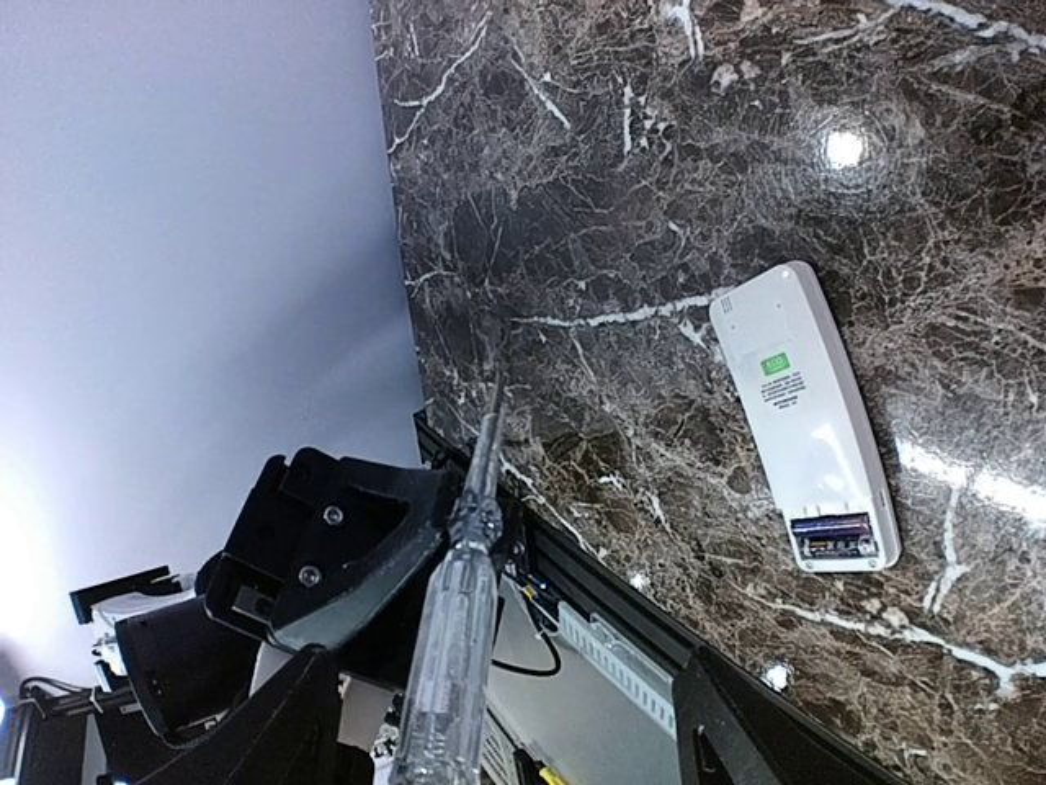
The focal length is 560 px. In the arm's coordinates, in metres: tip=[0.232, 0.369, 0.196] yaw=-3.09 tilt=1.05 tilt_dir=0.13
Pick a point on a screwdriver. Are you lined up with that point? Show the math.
Screwdriver: at (458, 622)
Going straight down, the gripper lands at: (927, 409)
Offset right in the image ≈ -0.012 m
Offset up in the image ≈ 0.009 m (measured parallel to the ground, though from here the point appears below the landing spot)
Image right, in the arm's axes = (cos(yaw), sin(yaw)) = (cos(-3.09), sin(-3.09)) = (-0.999, -0.052)
Image up, in the arm's axes = (-sin(yaw), cos(yaw)) = (0.052, -0.999)
Move = offset right · image right + offset up · image up = -0.012 · (-0.999, -0.052) + 0.009 · (0.052, -0.999) = (0.012, -0.008) m
New position = tip + move = (0.232, 0.369) + (0.012, -0.008) = (0.244, 0.361) m
Length of the move = √(0.012² + (-0.008)²) = 0.014 m
Lined up (within 0.02 m)? 0.014 < 0.02, so yes
